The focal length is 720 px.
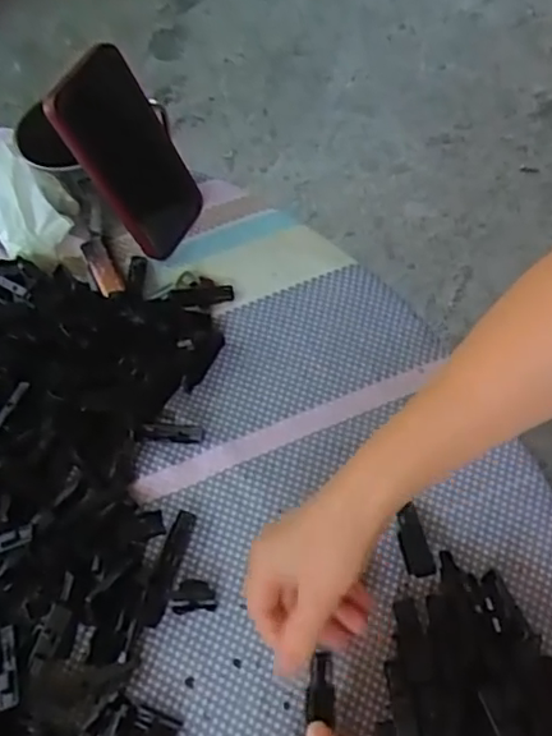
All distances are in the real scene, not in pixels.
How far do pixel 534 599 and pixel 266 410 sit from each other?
22.0cm

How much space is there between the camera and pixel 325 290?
1.913 feet

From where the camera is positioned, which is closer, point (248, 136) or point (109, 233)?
point (109, 233)

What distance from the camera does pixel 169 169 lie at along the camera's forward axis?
0.601 m

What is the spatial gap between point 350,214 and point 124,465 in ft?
4.169

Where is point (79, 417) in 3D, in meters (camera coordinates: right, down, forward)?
(-0.138, 0.034, 0.514)

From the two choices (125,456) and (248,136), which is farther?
(248,136)

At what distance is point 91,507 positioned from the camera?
50.7 centimetres

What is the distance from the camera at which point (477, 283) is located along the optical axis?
1.525 metres

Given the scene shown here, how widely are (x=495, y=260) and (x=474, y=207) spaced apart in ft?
0.555

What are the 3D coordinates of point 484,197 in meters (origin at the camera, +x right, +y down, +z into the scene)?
(0.489, -0.400, 1.660)

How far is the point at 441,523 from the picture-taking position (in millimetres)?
481

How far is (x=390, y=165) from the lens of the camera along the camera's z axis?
5.663 ft

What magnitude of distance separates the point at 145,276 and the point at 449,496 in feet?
0.998

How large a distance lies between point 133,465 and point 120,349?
0.084 metres

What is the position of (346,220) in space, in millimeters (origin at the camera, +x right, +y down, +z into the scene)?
(166, -347, 1674)

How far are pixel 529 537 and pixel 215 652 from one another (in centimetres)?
21.7

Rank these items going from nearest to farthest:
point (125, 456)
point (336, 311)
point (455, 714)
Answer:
point (455, 714), point (125, 456), point (336, 311)

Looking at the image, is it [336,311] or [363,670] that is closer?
[363,670]

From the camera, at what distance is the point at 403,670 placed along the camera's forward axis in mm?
419

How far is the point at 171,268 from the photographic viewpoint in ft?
1.965

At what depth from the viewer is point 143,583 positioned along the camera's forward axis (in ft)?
1.539

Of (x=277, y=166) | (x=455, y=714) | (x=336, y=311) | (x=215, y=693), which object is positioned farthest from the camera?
(x=277, y=166)
